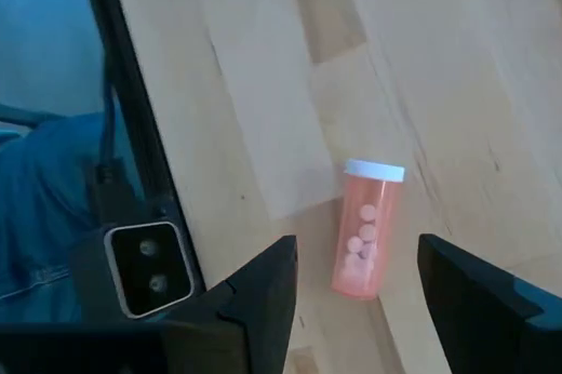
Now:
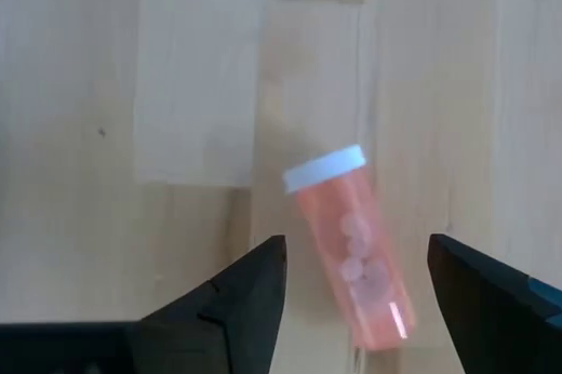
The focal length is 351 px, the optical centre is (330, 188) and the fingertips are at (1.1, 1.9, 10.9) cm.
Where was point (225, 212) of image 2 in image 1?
[332, 217]
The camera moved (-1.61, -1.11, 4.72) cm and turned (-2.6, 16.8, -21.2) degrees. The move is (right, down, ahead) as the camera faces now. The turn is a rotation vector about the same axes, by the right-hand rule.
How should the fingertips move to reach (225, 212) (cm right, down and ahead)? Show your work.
In image 1: (332, 217)
Lens distortion: small
With the camera's turn undone = (332, 217) rotated by (2.6, -16.8, 21.2) degrees = (220, 181)
Parallax in y = 181 - 212 = -31 px
Pixels from centre = 181 - 188 = -7 px
Depth = (focal length × move down - pixels from centre × move ahead) / parallax = (351 × (-1.11) - (-7) × 4.72) / (-31) = (-389.61 - (-33.04)) / (-31) = -356.57 / (-31) = 11.5 cm
Right of the camera = (x - centre x) × depth / focal length = (225 - 330) × 11.5 / 351 = -3.4 cm
Down from the camera = (y - centre y) × depth / focal length = (212 - 188) × 11.5 / 351 = 0.8 cm
Offset = (right, down, depth) - fingertips = (-3.4, 0.8, 11.5) - (1.1, 1.9, 10.9) = (-4.5, -1.1, 0.6) cm
Between the fingers? maybe
